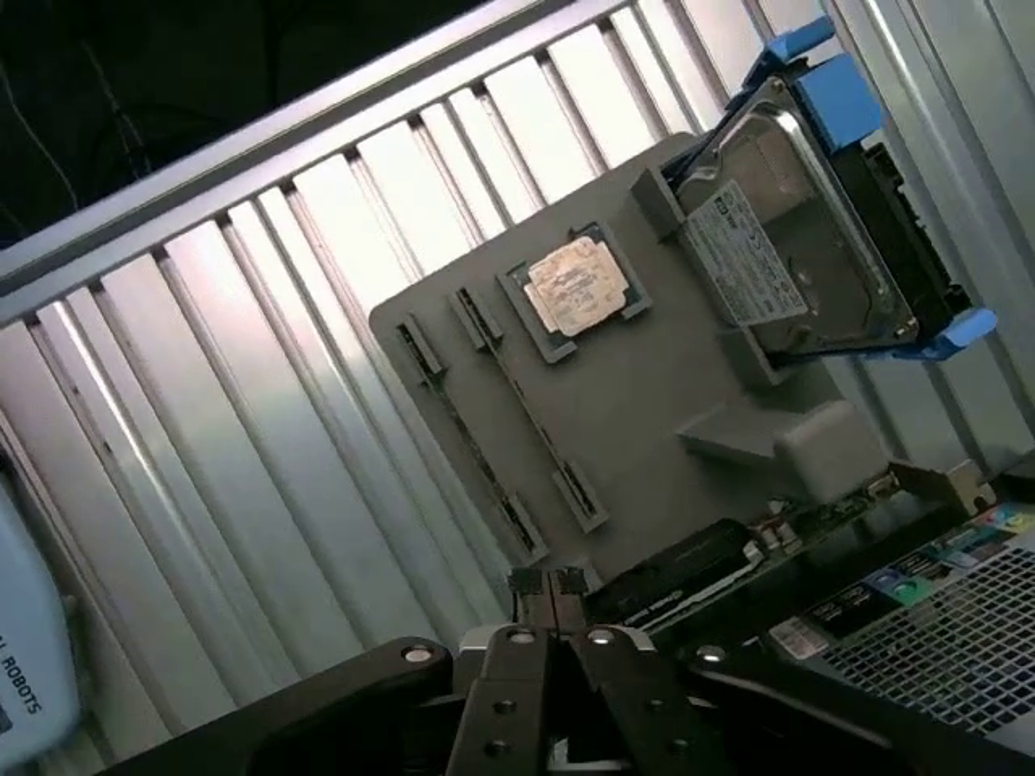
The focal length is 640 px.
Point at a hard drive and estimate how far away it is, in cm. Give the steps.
Pixel: (835, 270)
Endpoints: (735, 109), (867, 348)
Size in pixels = √((867 - 735)² + (348 - 109)²) = 273 px
Physical size ≈ 10.2 cm
Depth = focal length · physical size / size in pixels = 640 · 10.2 / 273 = 23.9 cm
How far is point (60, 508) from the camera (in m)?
0.35
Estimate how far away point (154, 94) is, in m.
1.16
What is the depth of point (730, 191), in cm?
26.2
